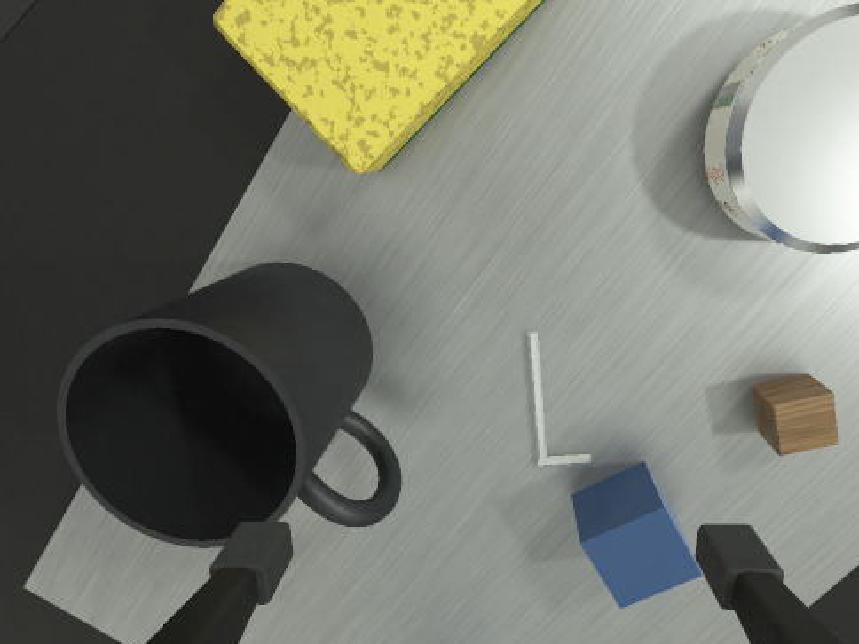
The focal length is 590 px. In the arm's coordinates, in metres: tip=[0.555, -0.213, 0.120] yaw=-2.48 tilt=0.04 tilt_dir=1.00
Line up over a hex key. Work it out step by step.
Hex key: pixel (540, 410)
Where the gripper would land: (502, 316)
Gap right in the image ≈ 0.018 m
Gap up in the image ≈ -0.046 m
Image right, in the arm's axes = (cos(yaw), sin(yaw)) = (cos(-2.48), sin(-2.48)) = (-0.789, -0.614)
Image up, in the arm's axes = (-sin(yaw), cos(yaw)) = (0.614, -0.789)
Move = gap right · image right + gap up · image up = 0.018 · (-0.789, -0.614) + (-0.046) · (0.614, -0.789) = (-0.042, 0.025) m
Target = tip + move = (0.555, -0.213) + (-0.042, 0.025) = (0.513, -0.188) m
Length of the move = √((-0.042)² + 0.025²) = 0.049 m
Lined up to begin with (within 0.02 m)? 0.049 ≥ 0.02, so no
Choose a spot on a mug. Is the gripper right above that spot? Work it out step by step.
Mug: pixel (213, 414)
Where the gripper would land: (502, 316)
Gap right in the image ≈ -0.134 m
Gap up in the image ≈ -0.040 m
Image right, in the arm's axes = (cos(yaw), sin(yaw)) = (cos(-2.48), sin(-2.48)) = (-0.789, -0.614)
Image up, in the arm's axes = (-sin(yaw), cos(yaw)) = (0.614, -0.789)
Move = gap right · image right + gap up · image up = -0.134 · (-0.789, -0.614) + (-0.040) · (0.614, -0.789) = (0.081, 0.114) m
Target = tip + move = (0.555, -0.213) + (0.081, 0.114) = (0.636, -0.099) m
Length of the move = √(0.081² + 0.114²) = 0.140 m
Lined up (within 0.02 m)? 0.140 ≥ 0.02, so no
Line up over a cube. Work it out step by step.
Cube: pixel (632, 536)
Where the gripper would land: (502, 316)
Gap right in the image ≈ 0.057 m
Gap up in the image ≈ -0.089 m
Image right, in the arm's axes = (cos(yaw), sin(yaw)) = (cos(-2.48), sin(-2.48)) = (-0.789, -0.614)
Image up, in the arm's axes = (-sin(yaw), cos(yaw)) = (0.614, -0.789)
Move = gap right · image right + gap up · image up = 0.057 · (-0.789, -0.614) + (-0.089) · (0.614, -0.789) = (-0.100, 0.035) m
Target = tip + move = (0.555, -0.213) + (-0.100, 0.035) = (0.455, -0.178) m
Length of the move = √((-0.100)² + 0.035²) = 0.106 m
Lined up to begin with (within 0.02 m)? 0.106 ≥ 0.02, so no
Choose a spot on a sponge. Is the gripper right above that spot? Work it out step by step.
Sponge: pixel (386, 22)
Where the gripper would land: (502, 316)
Gap right in the image ≈ -0.040 m
Gap up in the image ≈ 0.116 m
Image right, in the arm's axes = (cos(yaw), sin(yaw)) = (cos(-2.48), sin(-2.48)) = (-0.789, -0.614)
Image up, in the arm's axes = (-sin(yaw), cos(yaw)) = (0.614, -0.789)
Move = gap right · image right + gap up · image up = -0.040 · (-0.789, -0.614) + 0.116 · (0.614, -0.789) = (0.103, -0.067) m
Target = tip + move = (0.555, -0.213) + (0.103, -0.067) = (0.658, -0.280) m
Length of the move = √(0.103² + (-0.067)²) = 0.123 m
Lined up (within 0.02 m)? 0.123 ≥ 0.02, so no
